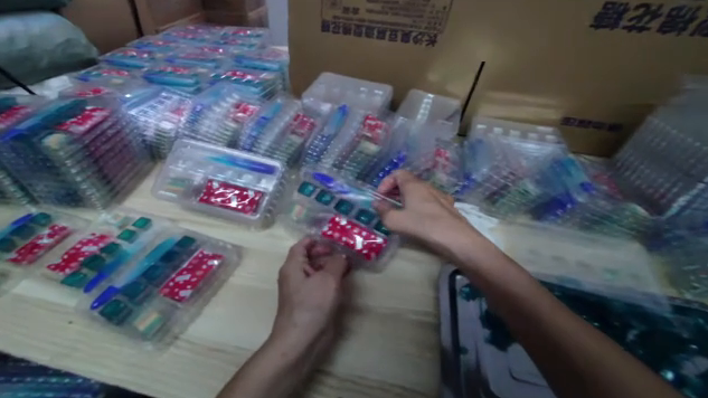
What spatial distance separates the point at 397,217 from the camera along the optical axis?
35.9cm

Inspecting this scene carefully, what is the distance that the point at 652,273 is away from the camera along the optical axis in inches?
20.35

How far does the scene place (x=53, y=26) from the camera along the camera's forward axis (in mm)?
831

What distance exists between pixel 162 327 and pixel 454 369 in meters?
0.29

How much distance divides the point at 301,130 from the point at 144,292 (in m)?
0.38

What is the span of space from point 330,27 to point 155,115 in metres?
0.41

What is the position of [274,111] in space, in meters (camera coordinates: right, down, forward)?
(-0.137, -0.199, 0.582)

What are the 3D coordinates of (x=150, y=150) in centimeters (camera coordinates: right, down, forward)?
(-36.6, -11.1, 59.5)

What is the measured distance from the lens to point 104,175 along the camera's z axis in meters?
0.50

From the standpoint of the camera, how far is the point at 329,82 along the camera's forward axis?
0.64 meters

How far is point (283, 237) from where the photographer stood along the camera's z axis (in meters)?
0.53

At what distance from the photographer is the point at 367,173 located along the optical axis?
0.54 metres

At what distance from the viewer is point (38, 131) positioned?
0.41 metres

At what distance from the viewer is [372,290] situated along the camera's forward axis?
0.48m

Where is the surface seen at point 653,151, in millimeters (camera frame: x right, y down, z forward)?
(418, -94, 545)

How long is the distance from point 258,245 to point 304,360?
0.22 m

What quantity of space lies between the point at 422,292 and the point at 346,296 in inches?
3.53
